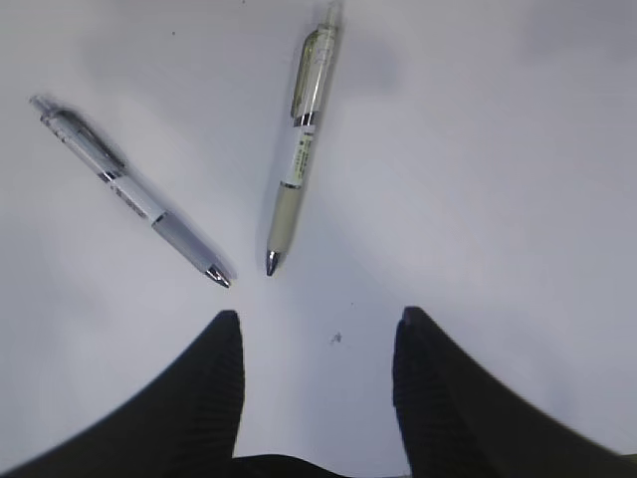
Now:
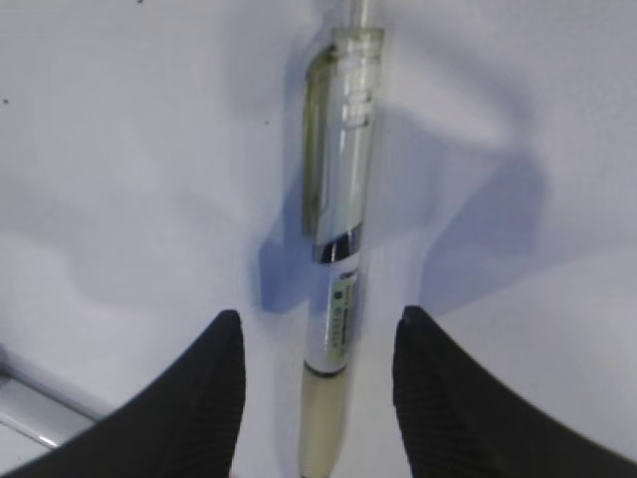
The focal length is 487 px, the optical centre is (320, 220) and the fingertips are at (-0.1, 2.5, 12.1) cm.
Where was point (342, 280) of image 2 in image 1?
[304, 135]
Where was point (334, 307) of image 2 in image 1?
[298, 148]
